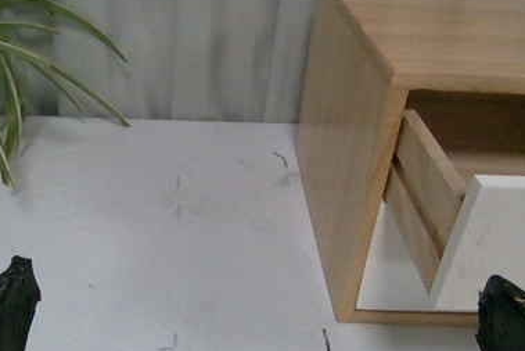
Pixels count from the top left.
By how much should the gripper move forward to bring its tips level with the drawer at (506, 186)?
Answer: 12.1 centimetres
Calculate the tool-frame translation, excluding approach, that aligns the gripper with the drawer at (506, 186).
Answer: 12.4 centimetres to the right and 6.2 centimetres down
